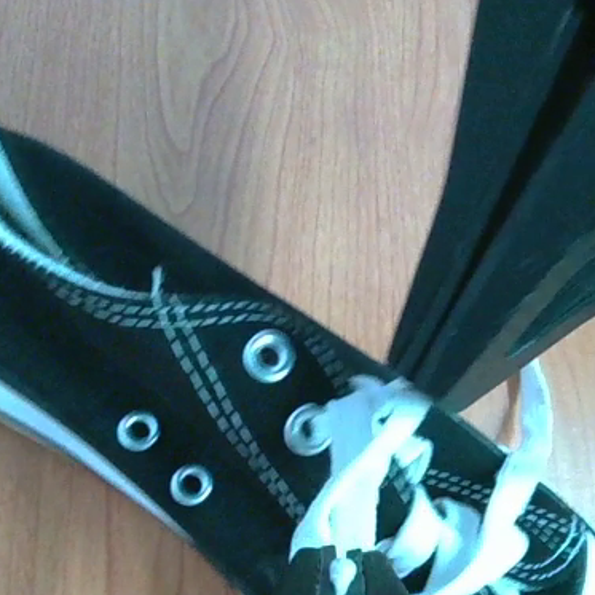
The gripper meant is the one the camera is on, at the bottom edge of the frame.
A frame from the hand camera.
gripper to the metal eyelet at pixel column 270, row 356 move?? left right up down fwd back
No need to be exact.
1 cm to the left, 2 cm up and 4 cm forward.
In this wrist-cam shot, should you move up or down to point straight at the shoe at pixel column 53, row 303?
Up.
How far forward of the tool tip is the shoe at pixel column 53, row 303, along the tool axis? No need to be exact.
About 5 cm.
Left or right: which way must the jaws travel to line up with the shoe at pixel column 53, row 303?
Left.
